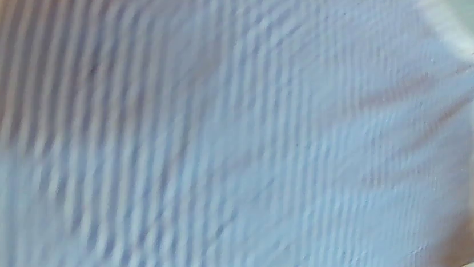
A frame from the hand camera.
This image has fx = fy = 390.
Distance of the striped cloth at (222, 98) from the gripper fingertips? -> 140 millimeters
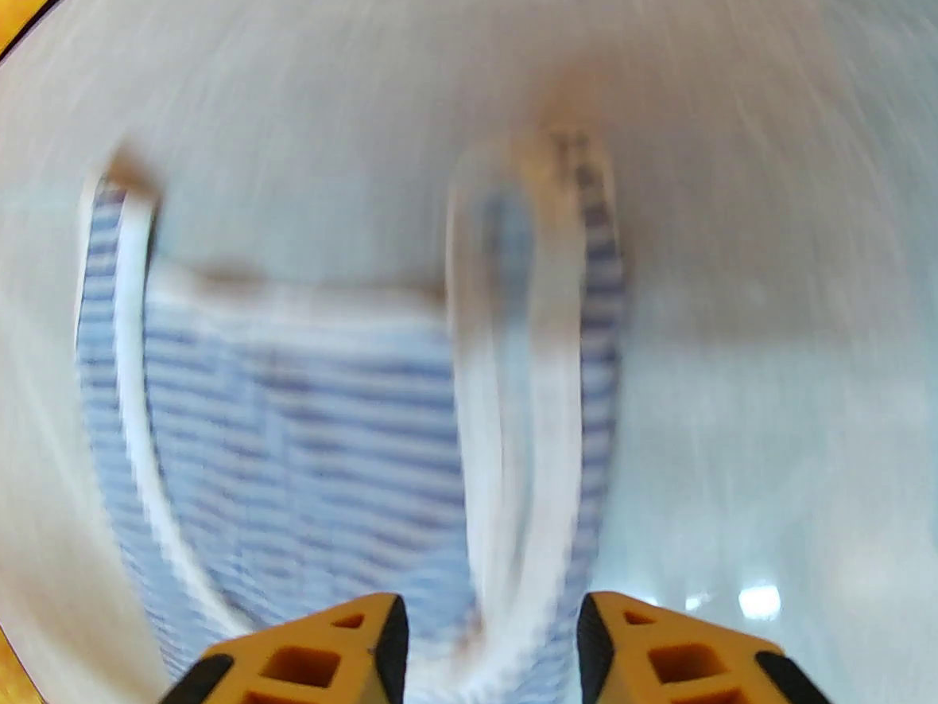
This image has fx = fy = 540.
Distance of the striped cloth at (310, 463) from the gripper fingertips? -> 91 millimeters
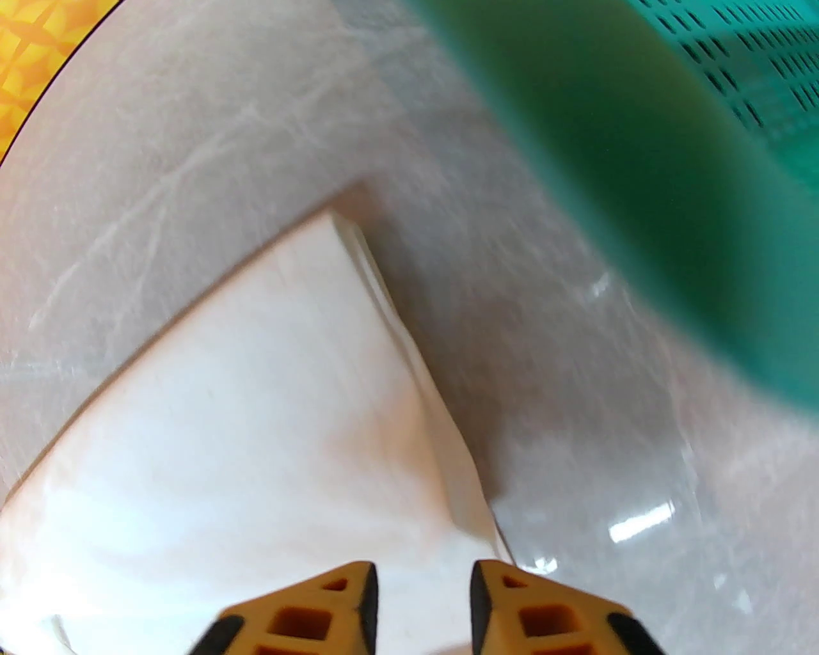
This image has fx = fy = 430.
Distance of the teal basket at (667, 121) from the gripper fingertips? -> 146 millimeters
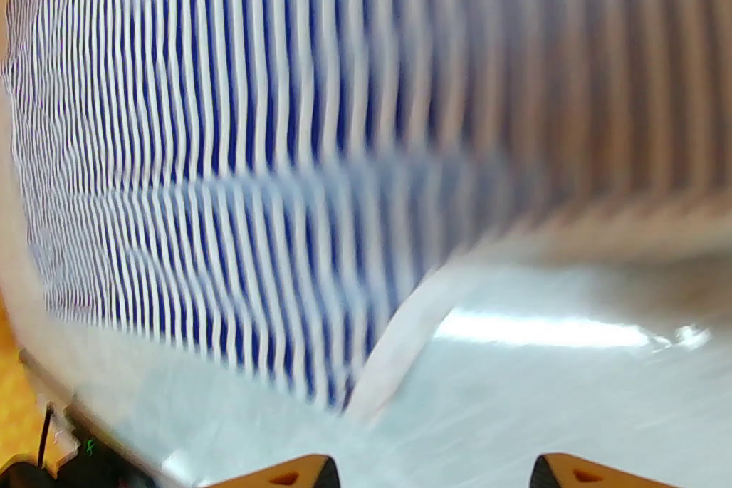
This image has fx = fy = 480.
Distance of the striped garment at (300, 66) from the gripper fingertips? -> 114 millimeters
